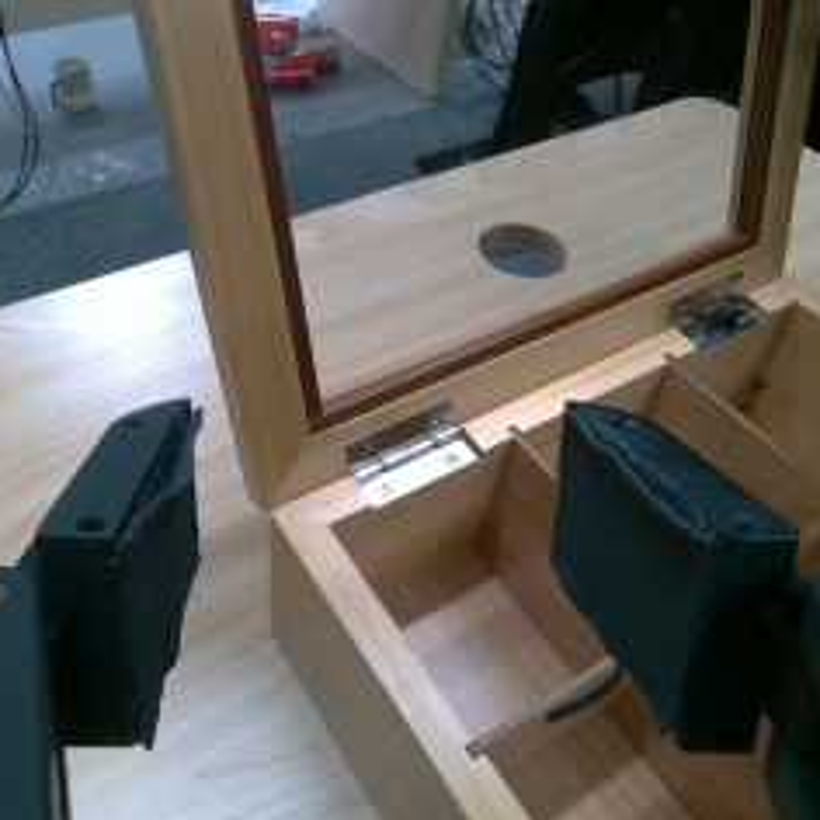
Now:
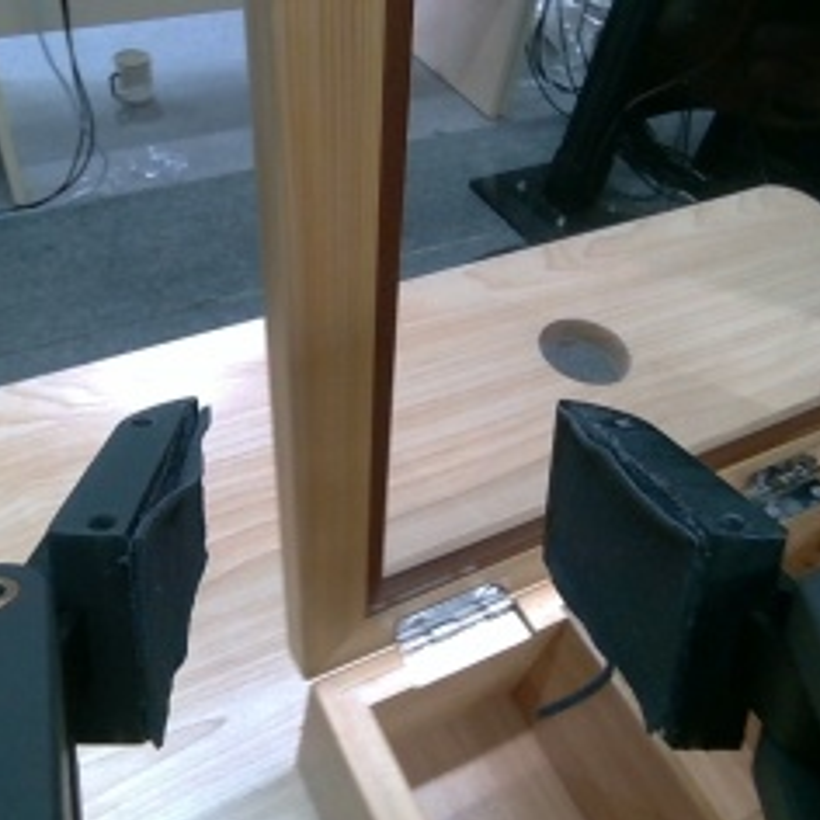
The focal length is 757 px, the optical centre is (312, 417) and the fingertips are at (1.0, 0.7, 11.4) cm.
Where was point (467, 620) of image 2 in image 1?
[416, 448]
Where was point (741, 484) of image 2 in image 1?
[665, 316]
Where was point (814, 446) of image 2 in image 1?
[734, 279]
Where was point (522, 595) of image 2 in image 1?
[469, 426]
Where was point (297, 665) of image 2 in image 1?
[253, 502]
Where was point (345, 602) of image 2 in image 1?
[290, 439]
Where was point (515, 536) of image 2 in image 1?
[454, 365]
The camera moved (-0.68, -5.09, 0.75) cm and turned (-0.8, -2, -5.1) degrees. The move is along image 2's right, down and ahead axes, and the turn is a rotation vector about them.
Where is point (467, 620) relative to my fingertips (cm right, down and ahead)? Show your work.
Match in image 1: (416, 448)
Lens distortion: small
Corrected for the turn = (416, 448) rotated by (0.8, 2, 5.1) degrees = (440, 448)
Disparity in y = 448 − 620 = -172 px
Pixels from centre = 448 − 417 = 31 px
Depth = (focal length × move down − pixels from centre × move ahead) ÷ disparity = (757 × (-5.09) − 31 × 0.75) ÷ (-172) = (-3853.13 − 23.25) ÷ (-172) = -3876.38 ÷ (-172) = 22.5 cm
Right of the camera = (x − centre x) × depth ÷ focal length = (467 − 312) × 22.5 ÷ 757 = 4.6 cm
Down from the camera = (y − centre y) × depth ÷ focal length = (620 − 417) × 22.5 ÷ 757 = 6.0 cm
Offset = (right, down, depth) − fingertips = (4.6, 6.0, 22.5) − (1.0, 0.7, 11.4) = (3.6, 5.3, 11.1) cm
Between the fingers? no
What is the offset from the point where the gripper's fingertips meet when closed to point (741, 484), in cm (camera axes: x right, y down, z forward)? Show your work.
Match in image 1: (665, 316)
Lens distortion: small
Corrected for the turn = (665, 316) rotated by (0.8, 2, 5.1) degrees = (707, 337)
Disparity in y = 337 − 484 = -147 px
Pixels from centre = 337 − 417 = -80 px
Depth = (focal length × move down − pixels from centre × move ahead) ÷ disparity = (757 × (-5.09) − (-80) × 0.75) ÷ (-147) = (-3853.13 − (-60)) ÷ (-147) = -3793.13 ÷ (-147) = 25.8 cm
Right of the camera ≈ 14.8 cm
Down from the camera ≈ 2.3 cm
Offset = (right, down, depth) − fingertips = (14.8, 2.3, 25.8) − (1.0, 0.7, 11.4) = (13.8, 1.6, 14.4) cm
Between the fingers? no
